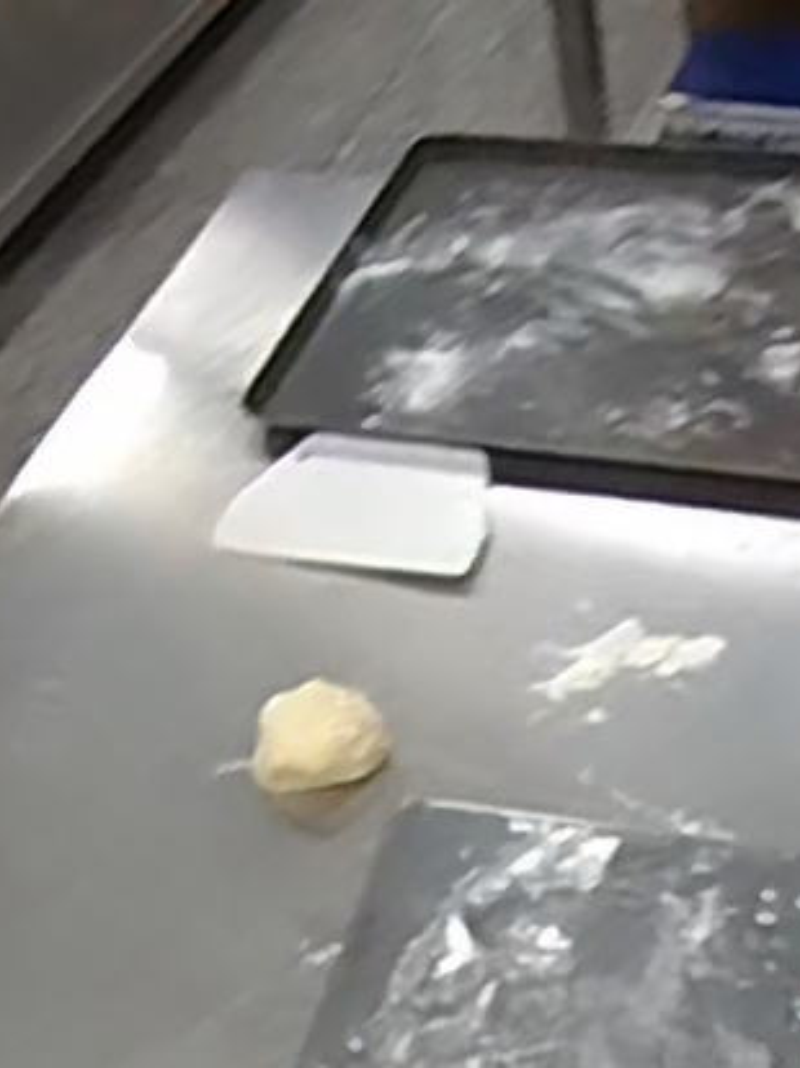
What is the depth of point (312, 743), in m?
0.979
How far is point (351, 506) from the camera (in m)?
1.147
